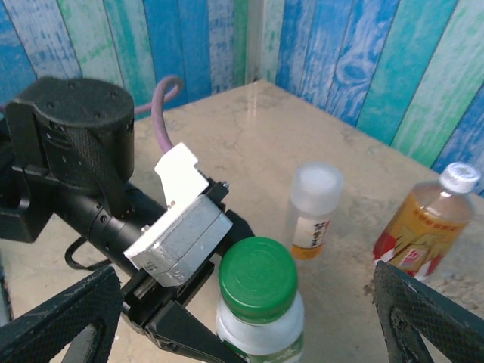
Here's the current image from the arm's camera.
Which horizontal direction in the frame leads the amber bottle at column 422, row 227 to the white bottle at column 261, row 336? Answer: Left
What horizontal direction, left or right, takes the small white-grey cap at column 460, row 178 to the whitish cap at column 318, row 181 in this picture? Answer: Left
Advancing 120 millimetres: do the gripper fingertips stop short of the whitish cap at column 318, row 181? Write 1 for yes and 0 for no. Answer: 1
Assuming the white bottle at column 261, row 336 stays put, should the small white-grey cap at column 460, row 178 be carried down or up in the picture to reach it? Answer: Down
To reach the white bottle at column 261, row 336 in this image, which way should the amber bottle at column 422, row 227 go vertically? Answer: Down
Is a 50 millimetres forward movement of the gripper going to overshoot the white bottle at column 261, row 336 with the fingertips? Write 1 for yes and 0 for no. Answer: 1
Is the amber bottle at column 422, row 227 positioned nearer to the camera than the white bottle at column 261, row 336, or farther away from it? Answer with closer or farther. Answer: Farther
